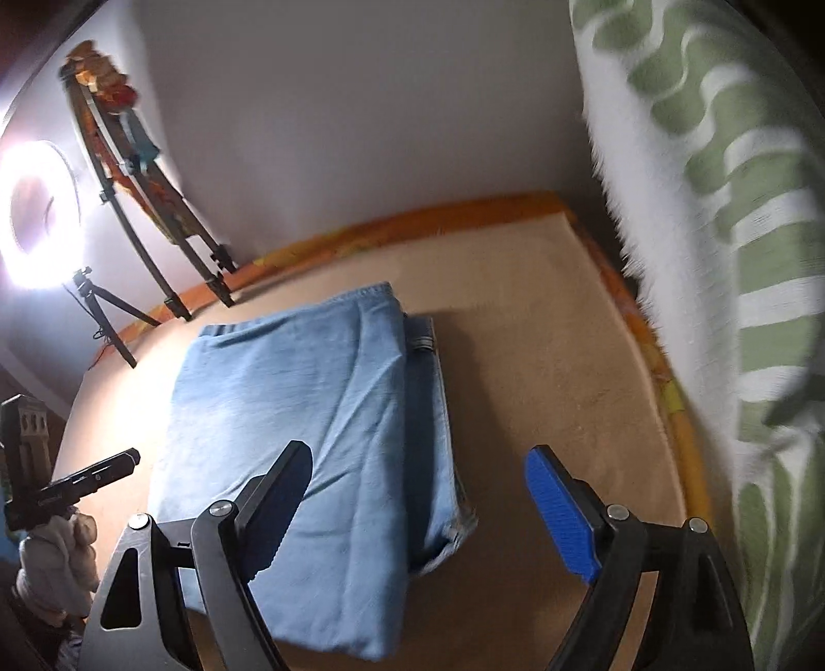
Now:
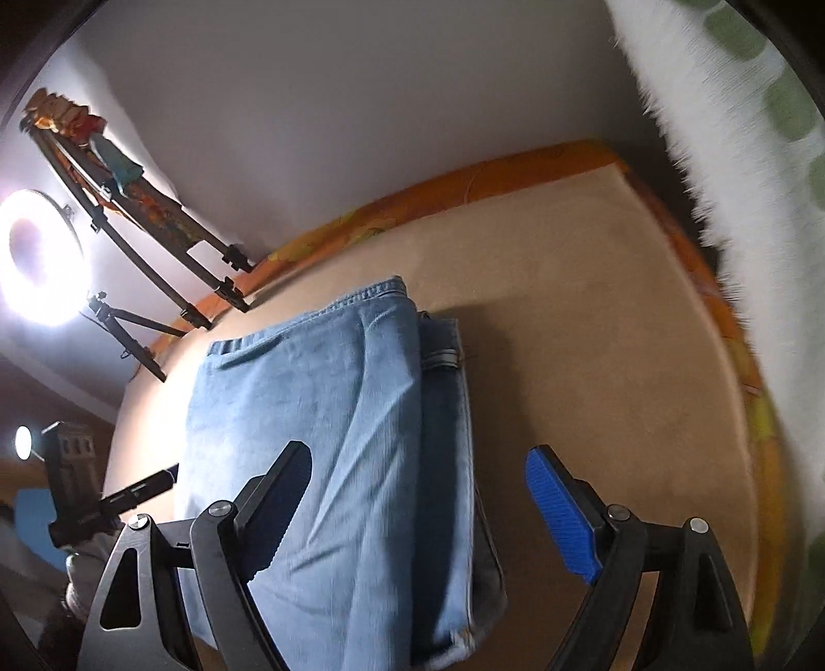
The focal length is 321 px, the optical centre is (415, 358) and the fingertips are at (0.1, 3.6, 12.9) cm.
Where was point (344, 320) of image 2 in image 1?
[345, 309]
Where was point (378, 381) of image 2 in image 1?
[372, 354]
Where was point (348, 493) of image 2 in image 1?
[349, 432]
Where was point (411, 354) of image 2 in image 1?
[400, 336]
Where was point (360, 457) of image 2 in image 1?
[358, 406]
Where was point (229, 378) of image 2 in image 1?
[226, 354]
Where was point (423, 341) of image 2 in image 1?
[406, 331]
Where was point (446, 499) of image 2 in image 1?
[427, 438]
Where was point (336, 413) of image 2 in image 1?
[336, 378]
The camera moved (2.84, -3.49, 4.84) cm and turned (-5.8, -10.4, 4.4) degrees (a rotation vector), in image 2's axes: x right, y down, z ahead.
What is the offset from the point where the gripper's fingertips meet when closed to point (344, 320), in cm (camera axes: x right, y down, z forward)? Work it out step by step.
Same point in image 1: (345, 309)
Lens distortion: small
Corrected for the turn = (345, 309) rotated by (5.8, 10.4, -4.4) degrees = (399, 280)
Parallax in x = 399 - 344 = 55 px
Pixels from centre = 399 - 415 = -16 px
Depth = (focal length × move right - pixels from centre × move ahead) / parallax = (321 × 2.84 - (-16) × 4.84) / 55 = (911.64 - (-77.44)) / 55 = 989.08 / 55 = 18.0 cm
Right of the camera = (x - centre x) × depth / focal length = (344 - 415) × 18.0 / 321 = -4.0 cm
Down from the camera = (y - centre y) × depth / focal length = (320 - 358) × 18.0 / 321 = -2.1 cm
From the fingertips = (right, down, depth) - fingertips = (-4.0, -2.1, 18.0) - (0.1, 3.6, 12.9) = (-4.1, -5.7, 5.1) cm
Between the fingers? no
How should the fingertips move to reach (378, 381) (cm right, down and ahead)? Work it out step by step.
Same point in image 1: (372, 354)
Lens distortion: small
Corrected for the turn = (372, 354) rotated by (5.8, 10.4, -4.4) degrees = (429, 323)
Parallax in y = 323 - 381 = -58 px
Pixels from centre = 323 - 358 = -35 px
Depth = (focal length × move down - pixels from centre × move ahead) / parallax = (321 × (-3.49) - (-35) × 4.84) / (-58) = (-1120.29 - (-169.4)) / (-58) = -950.89 / (-58) = 16.4 cm
Right of the camera = (x - centre x) × depth / focal length = (378 - 415) × 16.4 / 321 = -1.9 cm
Down from the camera = (y - centre y) × depth / focal length = (381 - 358) × 16.4 / 321 = 1.2 cm
From the fingertips = (right, down, depth) - fingertips = (-1.9, 1.2, 16.4) - (0.1, 3.6, 12.9) = (-2.0, -2.4, 3.5) cm
Between the fingers? no
